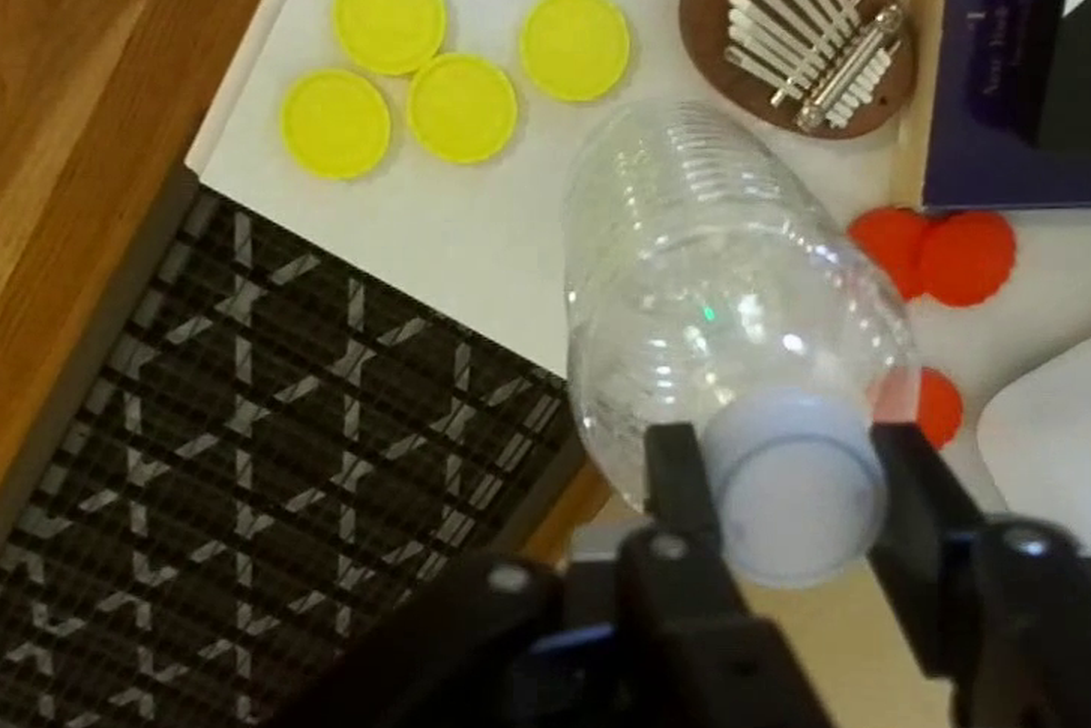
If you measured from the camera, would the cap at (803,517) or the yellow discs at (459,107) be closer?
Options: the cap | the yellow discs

the cap

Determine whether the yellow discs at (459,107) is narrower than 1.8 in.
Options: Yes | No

Yes

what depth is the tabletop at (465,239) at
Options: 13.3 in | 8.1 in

13.3 in

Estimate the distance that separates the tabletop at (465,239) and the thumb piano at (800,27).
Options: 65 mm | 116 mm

116 mm

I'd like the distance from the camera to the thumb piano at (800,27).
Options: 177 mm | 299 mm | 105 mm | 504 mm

299 mm

